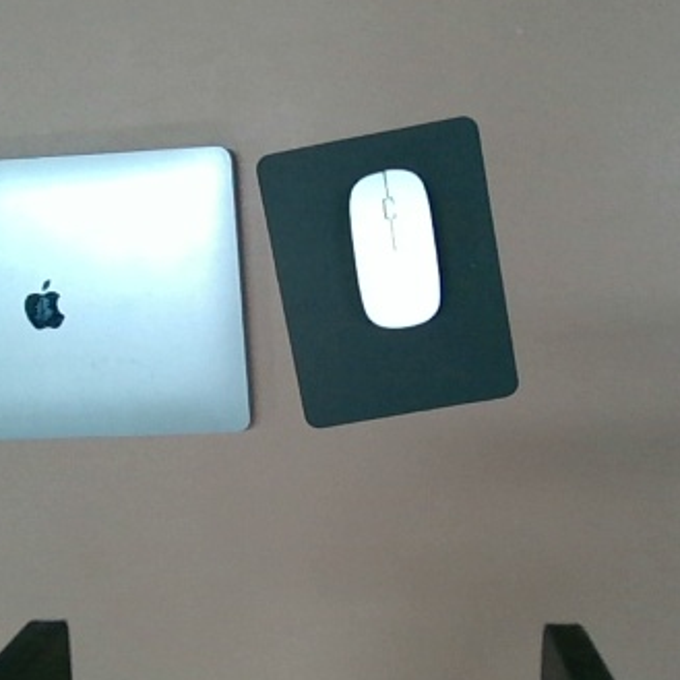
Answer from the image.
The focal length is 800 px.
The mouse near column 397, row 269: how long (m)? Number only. 0.114
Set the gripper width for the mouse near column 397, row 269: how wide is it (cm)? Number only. 5.9
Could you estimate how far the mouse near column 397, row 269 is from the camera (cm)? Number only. 57.6
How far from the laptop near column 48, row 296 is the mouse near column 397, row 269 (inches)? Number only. 10.4
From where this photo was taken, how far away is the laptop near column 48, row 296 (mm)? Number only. 602
